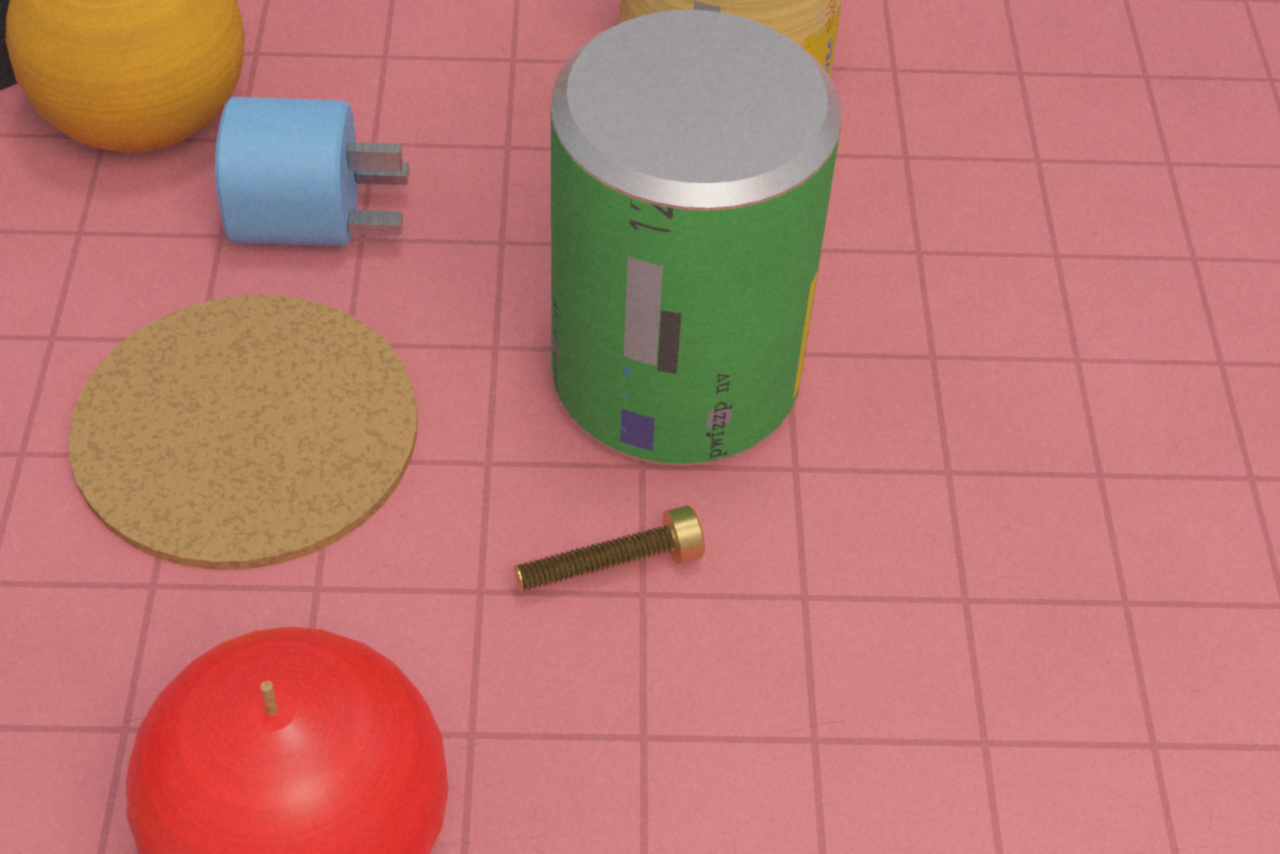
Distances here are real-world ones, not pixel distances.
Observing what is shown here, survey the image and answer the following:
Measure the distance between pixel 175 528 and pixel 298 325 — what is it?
0.261 feet

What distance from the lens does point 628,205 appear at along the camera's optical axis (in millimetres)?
457

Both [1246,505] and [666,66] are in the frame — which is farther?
[1246,505]

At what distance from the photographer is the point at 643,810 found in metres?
0.47

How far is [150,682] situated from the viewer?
1.591 ft

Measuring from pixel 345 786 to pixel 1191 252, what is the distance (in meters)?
0.34

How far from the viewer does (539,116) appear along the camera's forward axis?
627 millimetres

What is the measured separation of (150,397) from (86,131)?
0.318 feet

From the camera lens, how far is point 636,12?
60.7 centimetres

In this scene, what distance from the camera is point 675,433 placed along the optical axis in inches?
20.45

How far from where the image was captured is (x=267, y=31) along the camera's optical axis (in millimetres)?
650

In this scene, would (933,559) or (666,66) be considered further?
(933,559)

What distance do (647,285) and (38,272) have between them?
212 millimetres

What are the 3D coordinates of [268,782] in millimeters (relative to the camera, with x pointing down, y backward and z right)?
(75, -396, -79)

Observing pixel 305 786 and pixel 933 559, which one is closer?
pixel 305 786

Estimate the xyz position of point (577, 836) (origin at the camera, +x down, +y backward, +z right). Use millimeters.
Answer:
(101, -462, -15)

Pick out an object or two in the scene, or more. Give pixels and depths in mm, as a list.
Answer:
- bolt [622,550]: 504 mm
- plug [300,173]: 554 mm

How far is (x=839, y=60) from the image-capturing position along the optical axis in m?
0.65
